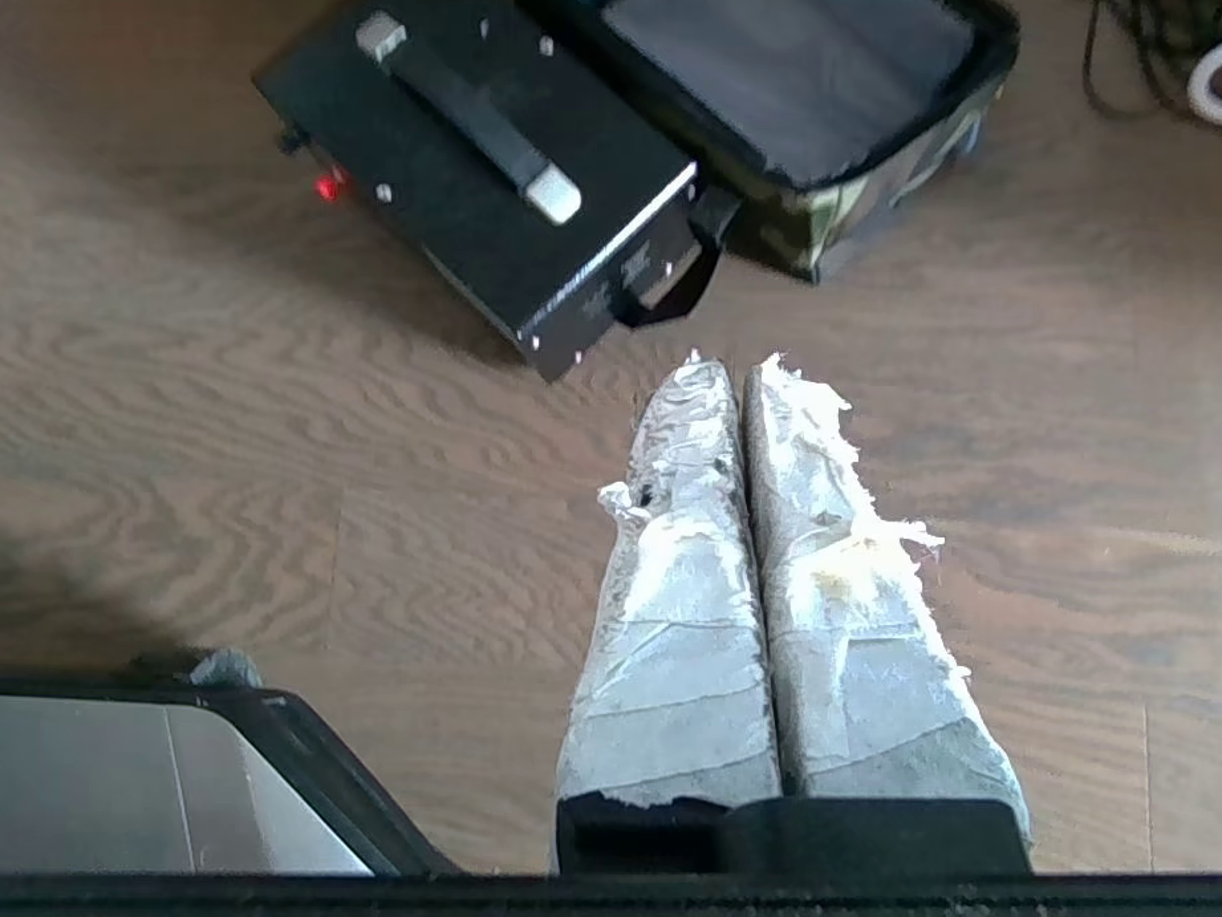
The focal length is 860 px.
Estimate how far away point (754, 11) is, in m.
0.734
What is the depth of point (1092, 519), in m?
0.661
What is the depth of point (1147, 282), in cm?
69.2
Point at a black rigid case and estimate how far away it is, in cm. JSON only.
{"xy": [556, 282], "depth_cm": 55.6}
